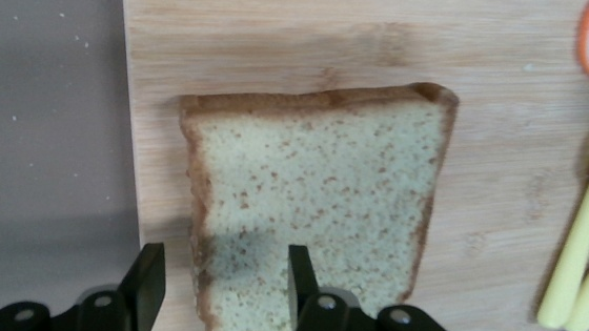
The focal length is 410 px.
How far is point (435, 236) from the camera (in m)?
0.218
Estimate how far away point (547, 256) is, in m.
0.243
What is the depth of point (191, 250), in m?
0.172
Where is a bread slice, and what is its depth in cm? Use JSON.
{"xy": [330, 172], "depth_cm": 16.3}
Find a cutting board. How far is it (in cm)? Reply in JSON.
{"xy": [239, 4], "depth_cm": 15.5}
